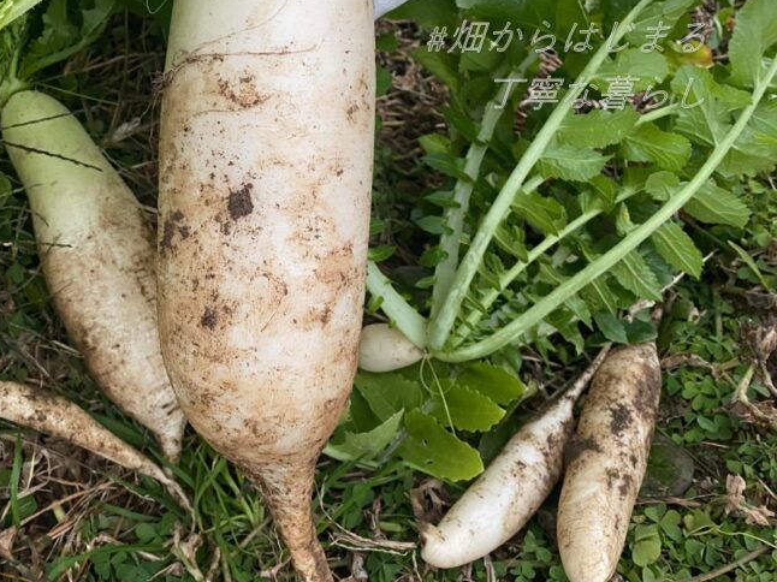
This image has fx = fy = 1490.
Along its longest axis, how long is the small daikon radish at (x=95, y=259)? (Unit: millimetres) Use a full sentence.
The longest side of the small daikon radish at (x=95, y=259) is approximately 178 millimetres.
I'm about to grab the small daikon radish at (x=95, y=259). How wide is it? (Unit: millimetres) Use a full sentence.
The small daikon radish at (x=95, y=259) has a width of 52 millimetres.
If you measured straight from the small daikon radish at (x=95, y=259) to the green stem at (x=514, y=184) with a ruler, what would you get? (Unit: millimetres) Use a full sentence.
The small daikon radish at (x=95, y=259) and the green stem at (x=514, y=184) sit about 191 millimetres from each other.
